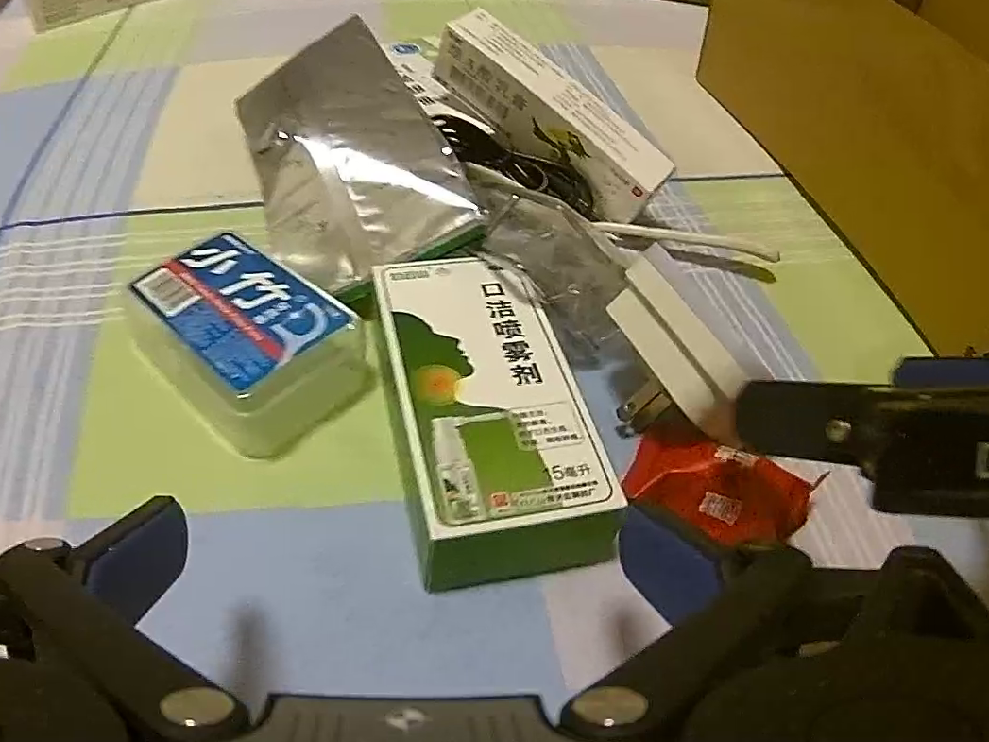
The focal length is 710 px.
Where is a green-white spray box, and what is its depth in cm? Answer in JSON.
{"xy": [515, 490], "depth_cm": 18.6}
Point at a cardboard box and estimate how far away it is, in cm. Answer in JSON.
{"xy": [987, 174], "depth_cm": 21.7}
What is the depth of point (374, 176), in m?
0.275
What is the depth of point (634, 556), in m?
0.127
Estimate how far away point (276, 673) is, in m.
0.177
